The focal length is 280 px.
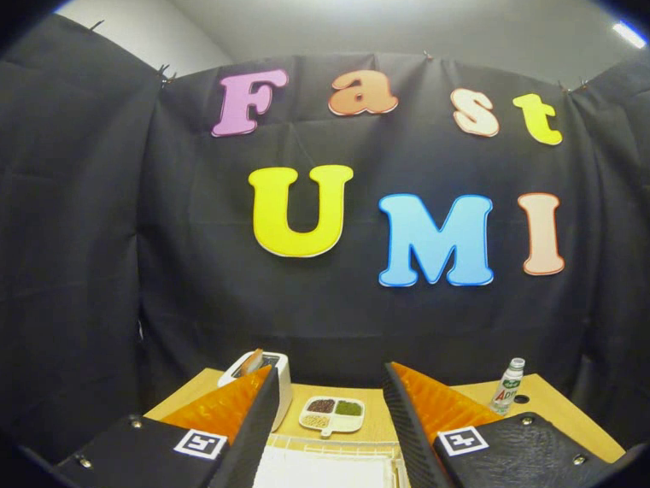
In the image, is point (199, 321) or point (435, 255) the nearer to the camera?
point (435, 255)

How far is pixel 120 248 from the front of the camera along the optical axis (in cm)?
81.2

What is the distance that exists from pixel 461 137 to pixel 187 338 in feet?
4.08

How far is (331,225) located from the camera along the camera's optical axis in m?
0.84

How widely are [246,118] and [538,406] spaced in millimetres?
1432

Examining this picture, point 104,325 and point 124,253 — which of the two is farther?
point 124,253

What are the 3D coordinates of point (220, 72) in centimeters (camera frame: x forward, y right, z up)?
(92.1, -45.1, 85.1)

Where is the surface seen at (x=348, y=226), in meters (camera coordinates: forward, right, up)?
(0.836, 0.069, 0.062)

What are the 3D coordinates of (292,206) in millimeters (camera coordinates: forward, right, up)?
(868, -102, 136)

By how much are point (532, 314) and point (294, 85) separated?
1.24m

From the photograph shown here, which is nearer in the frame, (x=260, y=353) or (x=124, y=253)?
(x=260, y=353)

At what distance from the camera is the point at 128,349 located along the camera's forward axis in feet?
2.60

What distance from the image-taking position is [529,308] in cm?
71.3

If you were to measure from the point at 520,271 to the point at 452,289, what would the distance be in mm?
248

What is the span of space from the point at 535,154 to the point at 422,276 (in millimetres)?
659

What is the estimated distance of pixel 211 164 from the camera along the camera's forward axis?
2.979 feet

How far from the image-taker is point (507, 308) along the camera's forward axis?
73.0 centimetres

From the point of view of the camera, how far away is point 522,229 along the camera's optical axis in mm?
734

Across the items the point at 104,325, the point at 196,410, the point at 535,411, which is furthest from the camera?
the point at 104,325

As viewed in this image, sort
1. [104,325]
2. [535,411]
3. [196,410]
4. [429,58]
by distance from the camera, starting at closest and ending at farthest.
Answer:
[196,410] < [535,411] < [104,325] < [429,58]

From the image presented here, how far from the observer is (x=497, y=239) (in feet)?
2.46

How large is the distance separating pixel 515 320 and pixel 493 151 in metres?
0.64

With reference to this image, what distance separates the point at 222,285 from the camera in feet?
2.85
